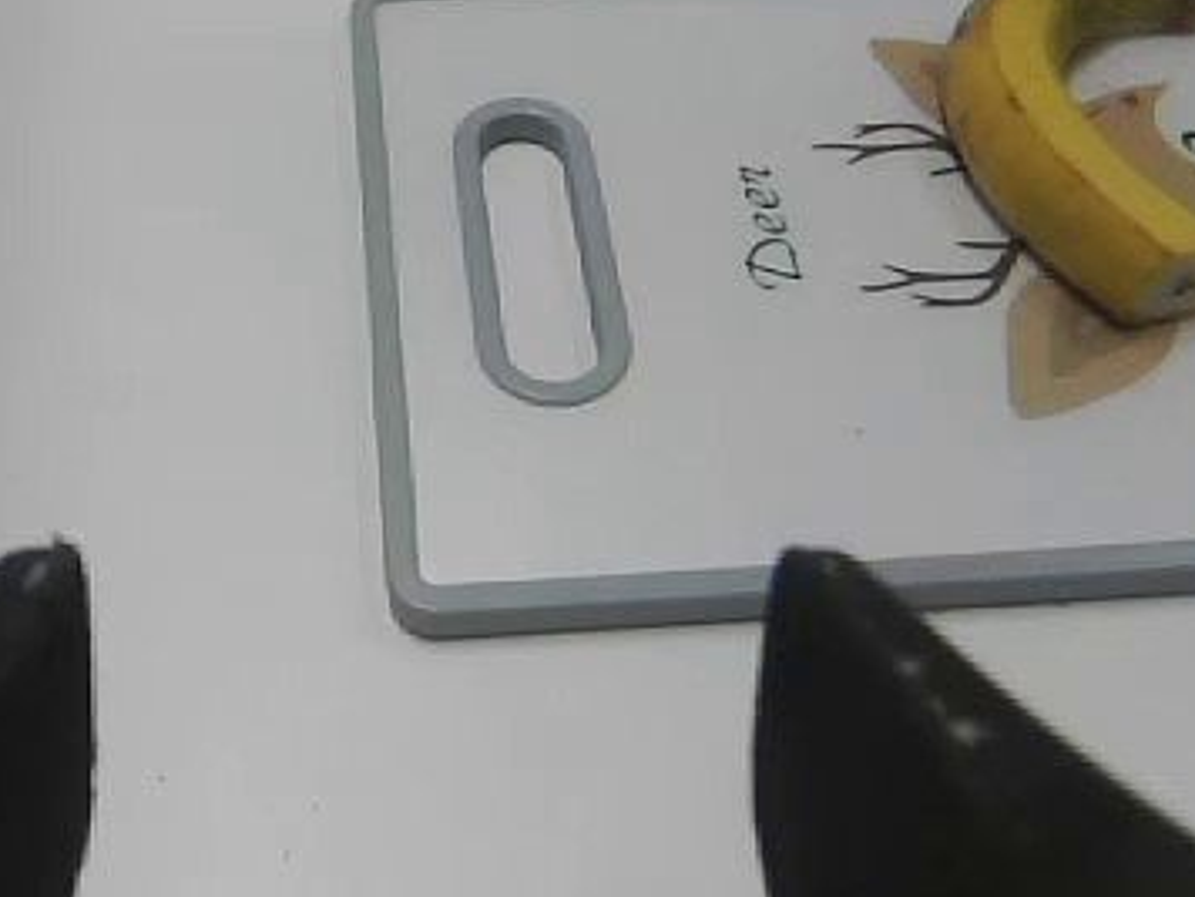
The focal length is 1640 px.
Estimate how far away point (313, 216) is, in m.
0.476
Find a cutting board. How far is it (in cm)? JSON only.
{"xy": [713, 337], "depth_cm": 43.6}
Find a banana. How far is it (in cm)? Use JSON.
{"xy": [1102, 226], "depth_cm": 42.4}
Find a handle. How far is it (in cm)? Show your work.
Pixel: (542, 125)
Edge pixels: (464, 261), (607, 243)
Span in the image = sqrt((607 - 464)^2 + (261 - 243)^2) = 144 px
Actual span: about 4.0 cm
Distance from the camera = focal length * actual span / span in the image = 1640 * 4.0 / 144 = 45.6 cm
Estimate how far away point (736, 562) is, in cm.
39.2
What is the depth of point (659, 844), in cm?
35.2
